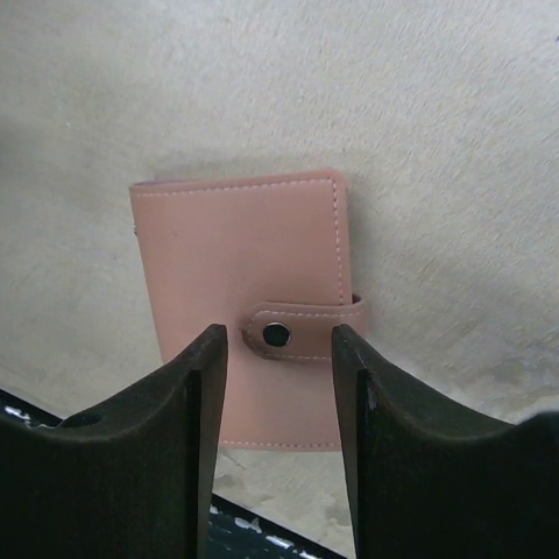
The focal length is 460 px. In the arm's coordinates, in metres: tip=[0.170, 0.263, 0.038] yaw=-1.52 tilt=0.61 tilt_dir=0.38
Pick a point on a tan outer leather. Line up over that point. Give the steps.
Tan outer leather: pixel (226, 245)
Spot straight below the gripper: (284, 323)
Offset right in the picture ≈ -0.020 m
Offset up in the picture ≈ 0.027 m
Picture right, in the arm's axes = (cos(yaw), sin(yaw)) = (cos(-1.52), sin(-1.52)) = (0.051, -0.999)
Picture up, in the arm's axes = (-sin(yaw), cos(yaw)) = (0.999, 0.051)
Move = offset right * picture right + offset up * picture up = -0.020 * (0.051, -0.999) + 0.027 * (0.999, 0.051) = (0.026, 0.021) m
Goal = tip + move = (0.170, 0.263) + (0.026, 0.021) = (0.196, 0.284) m
Distance to move = sqrt(0.026^2 + 0.021^2) = 0.033 m
Lined up before moving (within 0.02 m)? 0.033 >= 0.02, so no
